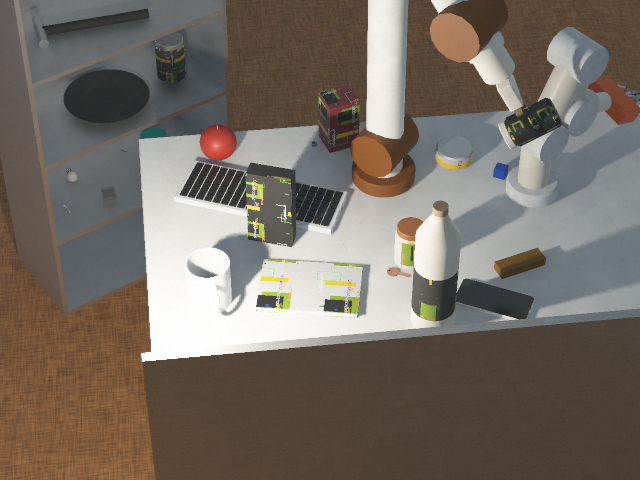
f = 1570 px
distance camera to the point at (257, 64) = 17 ft
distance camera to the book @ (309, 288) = 11 ft
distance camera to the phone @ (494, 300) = 11 ft
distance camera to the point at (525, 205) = 11 ft
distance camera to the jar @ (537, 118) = 10 ft
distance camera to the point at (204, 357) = 9 ft
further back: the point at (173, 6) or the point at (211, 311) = The point at (173, 6)
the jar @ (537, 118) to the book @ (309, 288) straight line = 2 ft
